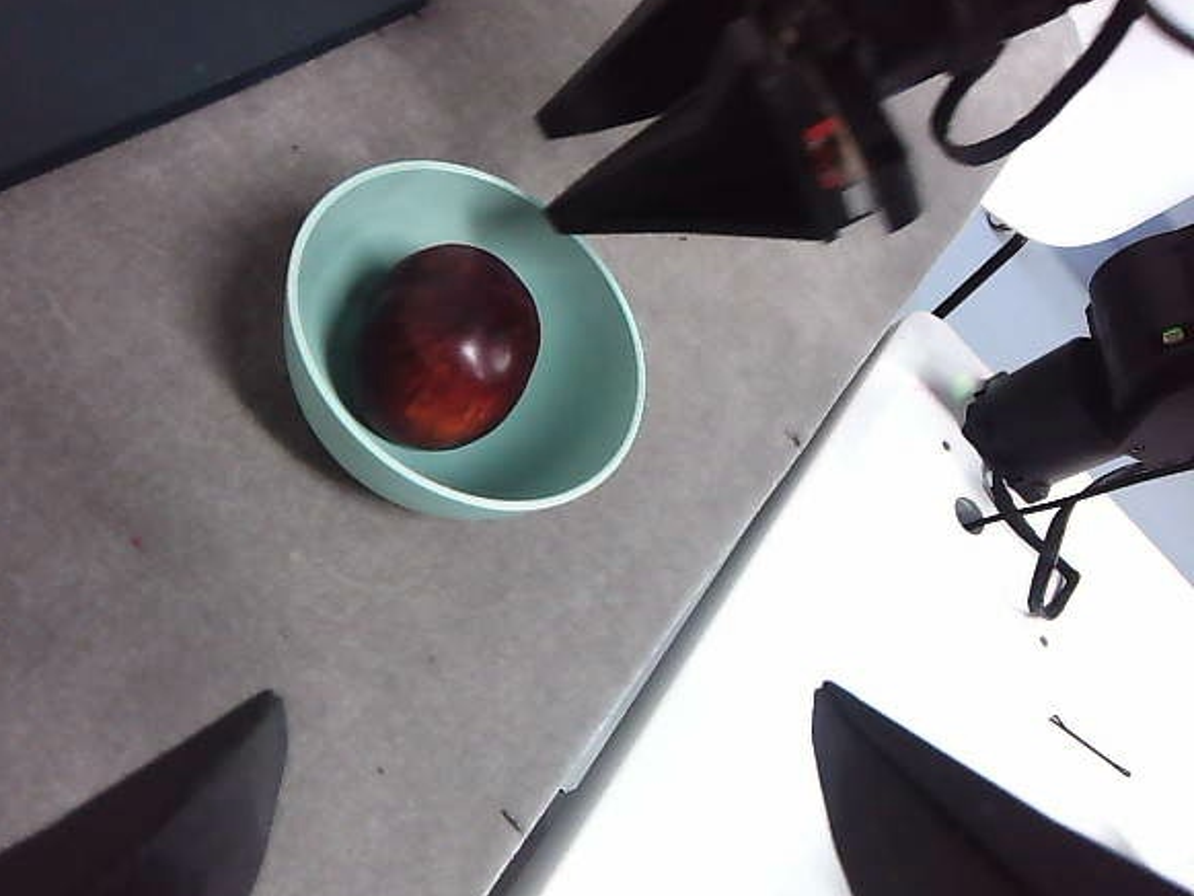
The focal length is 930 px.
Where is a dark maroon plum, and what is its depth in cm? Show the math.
Location: (449, 346)
Endpoints: (415, 447), (482, 248)
Apparent span = sqrt((482 - 415)^2 + (447 - 248)^2) = 210 px
True span ≈ 6.6 cm
Depth = focal length * true span / apparent span = 930 * 6.6 / 210 = 29.2 cm
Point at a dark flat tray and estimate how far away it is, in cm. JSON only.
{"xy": [83, 77], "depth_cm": 30.8}
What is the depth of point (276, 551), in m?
0.288
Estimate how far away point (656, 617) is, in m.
0.350
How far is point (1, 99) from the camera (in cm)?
29.2
